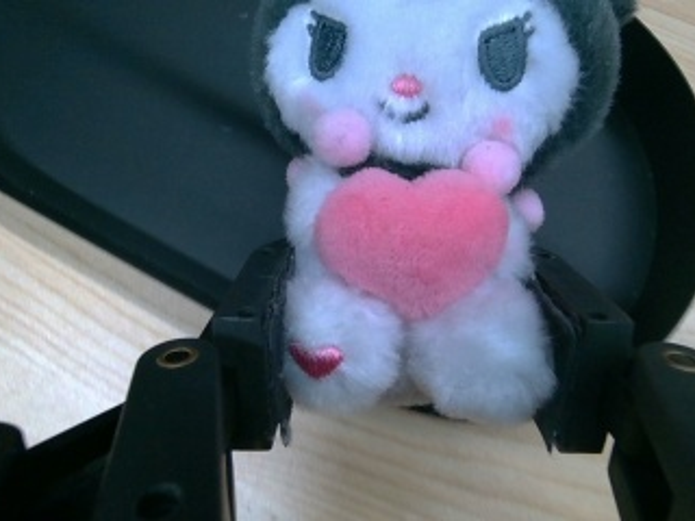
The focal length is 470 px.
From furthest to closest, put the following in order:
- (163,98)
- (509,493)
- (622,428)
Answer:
1. (163,98)
2. (509,493)
3. (622,428)

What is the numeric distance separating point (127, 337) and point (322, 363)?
4.79 inches

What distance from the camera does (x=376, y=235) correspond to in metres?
0.069

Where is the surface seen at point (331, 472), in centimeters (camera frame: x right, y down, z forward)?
(-0.5, 7.2, 16.0)

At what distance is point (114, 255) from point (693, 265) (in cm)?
18.8

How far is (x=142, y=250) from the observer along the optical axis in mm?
171

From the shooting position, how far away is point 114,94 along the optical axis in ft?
0.597

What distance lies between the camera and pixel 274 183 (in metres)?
0.175

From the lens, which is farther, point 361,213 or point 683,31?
point 683,31

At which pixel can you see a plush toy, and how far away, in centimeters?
[413, 205], 6.9 centimeters

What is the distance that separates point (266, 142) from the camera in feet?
0.582

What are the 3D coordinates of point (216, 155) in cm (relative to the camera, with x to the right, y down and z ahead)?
(-4.9, -3.9, 17.7)

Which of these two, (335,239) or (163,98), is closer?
(335,239)

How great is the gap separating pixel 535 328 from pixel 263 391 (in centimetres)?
4.5

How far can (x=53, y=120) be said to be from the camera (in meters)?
0.182

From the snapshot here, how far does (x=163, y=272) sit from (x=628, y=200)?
0.561 feet

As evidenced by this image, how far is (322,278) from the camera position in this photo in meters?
0.076

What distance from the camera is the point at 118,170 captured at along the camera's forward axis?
17.7 cm
